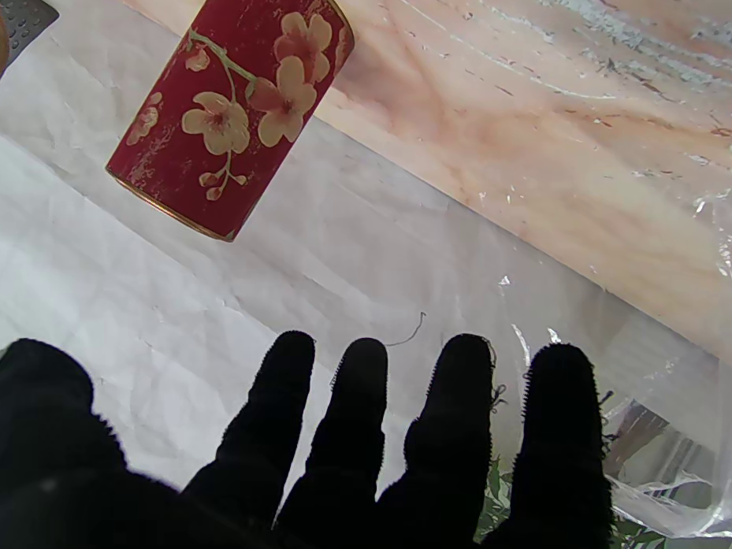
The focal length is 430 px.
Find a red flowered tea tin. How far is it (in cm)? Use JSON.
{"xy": [264, 50], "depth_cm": 26.1}
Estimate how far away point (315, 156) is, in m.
0.52
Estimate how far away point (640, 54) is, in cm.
18.0
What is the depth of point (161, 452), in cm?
49.1
